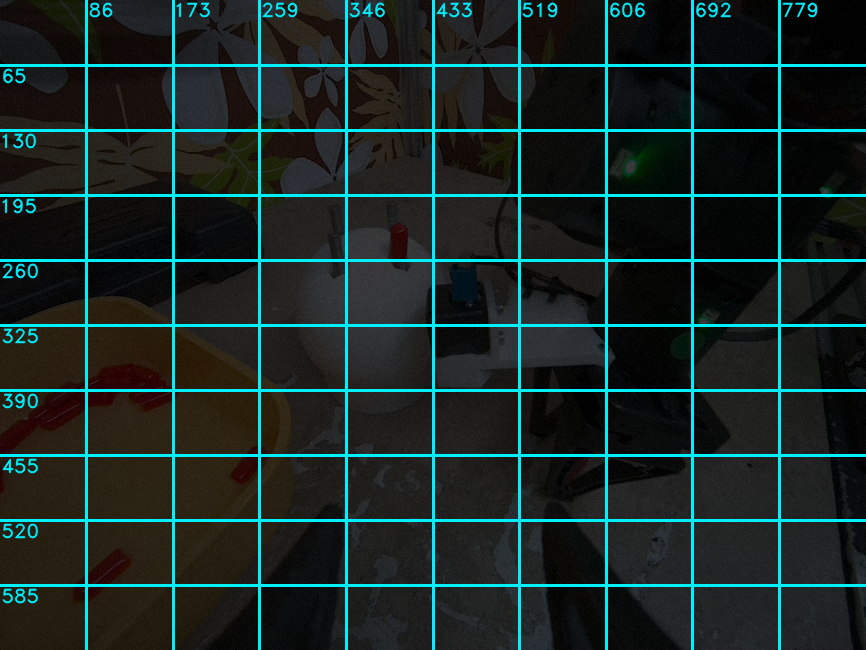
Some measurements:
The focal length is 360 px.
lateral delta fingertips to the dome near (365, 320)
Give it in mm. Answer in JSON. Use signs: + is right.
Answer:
{"right_mm": -53}
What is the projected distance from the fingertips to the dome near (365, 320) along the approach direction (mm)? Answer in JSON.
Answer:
{"estimate_mm": 150}
